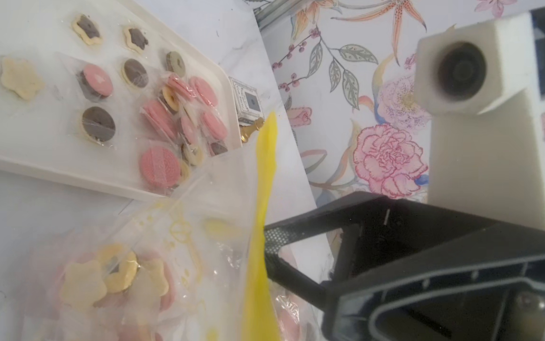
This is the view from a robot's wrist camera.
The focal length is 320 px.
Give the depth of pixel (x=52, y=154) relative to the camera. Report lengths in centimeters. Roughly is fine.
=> 23
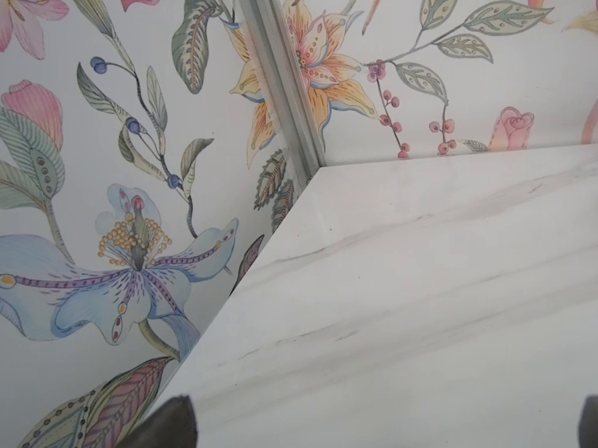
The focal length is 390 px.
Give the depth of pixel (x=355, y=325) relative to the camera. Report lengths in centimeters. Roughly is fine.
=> 29
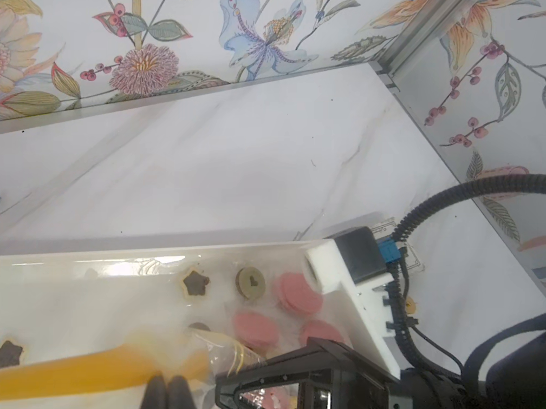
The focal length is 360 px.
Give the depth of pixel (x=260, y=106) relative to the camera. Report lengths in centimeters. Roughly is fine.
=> 53
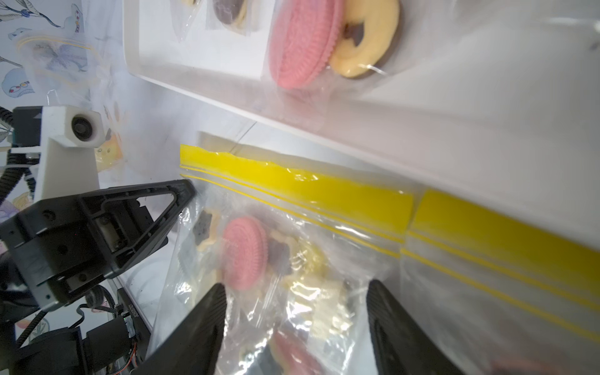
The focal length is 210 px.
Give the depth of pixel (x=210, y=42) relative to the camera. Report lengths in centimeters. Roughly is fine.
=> 15
